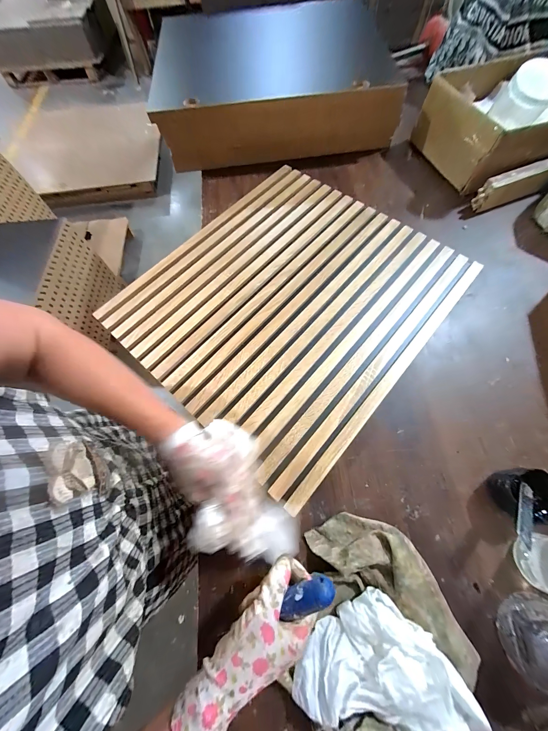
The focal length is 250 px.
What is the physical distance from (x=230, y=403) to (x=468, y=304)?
46.5 cm

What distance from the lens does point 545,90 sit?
0.407 meters

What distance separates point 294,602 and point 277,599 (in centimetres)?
1.8

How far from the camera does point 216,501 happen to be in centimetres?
28.5

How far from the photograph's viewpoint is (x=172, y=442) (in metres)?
0.305

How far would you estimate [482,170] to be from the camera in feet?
1.661

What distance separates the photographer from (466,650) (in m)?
0.273

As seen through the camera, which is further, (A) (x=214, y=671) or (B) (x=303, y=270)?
(B) (x=303, y=270)

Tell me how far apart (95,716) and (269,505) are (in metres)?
0.214

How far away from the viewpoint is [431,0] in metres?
0.876

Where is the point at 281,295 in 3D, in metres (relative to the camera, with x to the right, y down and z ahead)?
(0.014, -0.135, 0.472)

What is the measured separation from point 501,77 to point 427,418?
2.552ft

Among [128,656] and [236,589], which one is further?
[236,589]

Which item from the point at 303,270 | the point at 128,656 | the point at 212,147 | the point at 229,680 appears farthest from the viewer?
the point at 212,147

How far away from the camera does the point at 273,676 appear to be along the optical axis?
8.63 inches

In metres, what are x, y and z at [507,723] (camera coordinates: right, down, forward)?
(0.258, 0.394, 0.271)

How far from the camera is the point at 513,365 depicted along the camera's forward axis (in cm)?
41.4

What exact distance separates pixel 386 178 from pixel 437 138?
115 mm

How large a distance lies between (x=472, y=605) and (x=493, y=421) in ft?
0.807

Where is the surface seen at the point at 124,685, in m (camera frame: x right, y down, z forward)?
(-0.108, 0.230, 0.177)

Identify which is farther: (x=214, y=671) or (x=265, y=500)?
(x=265, y=500)

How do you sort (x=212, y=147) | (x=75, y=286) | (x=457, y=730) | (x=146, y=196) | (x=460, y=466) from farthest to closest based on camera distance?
(x=146, y=196)
(x=75, y=286)
(x=212, y=147)
(x=460, y=466)
(x=457, y=730)

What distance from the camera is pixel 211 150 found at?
0.605 m
